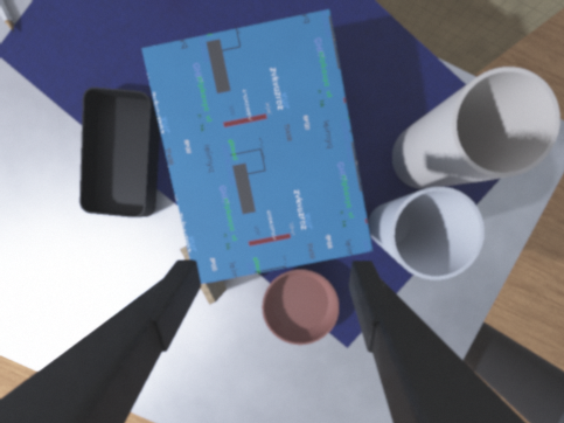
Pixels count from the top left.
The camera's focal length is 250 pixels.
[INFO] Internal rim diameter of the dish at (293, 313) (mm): 85
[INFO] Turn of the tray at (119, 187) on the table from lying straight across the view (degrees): 85
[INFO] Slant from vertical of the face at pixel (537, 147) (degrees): 0
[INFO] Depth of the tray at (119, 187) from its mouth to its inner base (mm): 20
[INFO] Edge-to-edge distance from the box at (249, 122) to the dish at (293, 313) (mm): 17
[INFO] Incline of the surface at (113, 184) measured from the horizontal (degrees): 0
